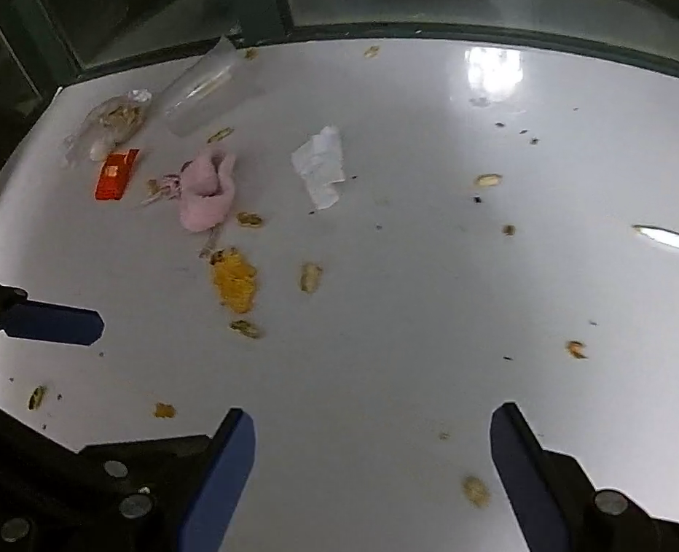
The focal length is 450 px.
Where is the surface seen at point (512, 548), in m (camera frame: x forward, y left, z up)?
(0.234, -0.110, -0.176)

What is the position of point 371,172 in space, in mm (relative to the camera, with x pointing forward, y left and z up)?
(433, -30, 102)

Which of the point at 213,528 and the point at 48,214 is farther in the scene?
the point at 48,214

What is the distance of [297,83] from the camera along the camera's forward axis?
549mm

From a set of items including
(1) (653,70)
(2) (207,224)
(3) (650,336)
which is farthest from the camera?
(1) (653,70)

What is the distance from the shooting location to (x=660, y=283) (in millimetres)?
314

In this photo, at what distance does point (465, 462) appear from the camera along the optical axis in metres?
0.273

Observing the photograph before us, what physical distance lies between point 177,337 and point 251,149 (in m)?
0.232

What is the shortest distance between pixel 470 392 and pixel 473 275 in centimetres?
9.9

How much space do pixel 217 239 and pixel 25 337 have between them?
0.262m

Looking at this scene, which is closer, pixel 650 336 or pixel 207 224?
pixel 650 336

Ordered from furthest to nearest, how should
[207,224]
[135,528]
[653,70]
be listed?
1. [653,70]
2. [207,224]
3. [135,528]

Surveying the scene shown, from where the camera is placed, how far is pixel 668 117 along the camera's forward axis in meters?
0.423

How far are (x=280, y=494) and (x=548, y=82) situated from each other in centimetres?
53.8

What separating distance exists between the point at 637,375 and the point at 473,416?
0.135 metres

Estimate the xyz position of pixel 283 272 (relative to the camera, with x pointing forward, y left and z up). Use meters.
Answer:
(0.385, 0.048, 0.003)

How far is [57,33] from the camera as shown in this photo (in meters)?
0.643

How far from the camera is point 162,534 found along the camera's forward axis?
67 mm

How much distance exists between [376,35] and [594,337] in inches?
20.02

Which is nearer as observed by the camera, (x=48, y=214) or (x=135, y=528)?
(x=135, y=528)

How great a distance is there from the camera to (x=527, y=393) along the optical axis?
0.952 ft

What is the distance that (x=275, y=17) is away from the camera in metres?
0.587

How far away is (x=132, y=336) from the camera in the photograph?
37.8 centimetres
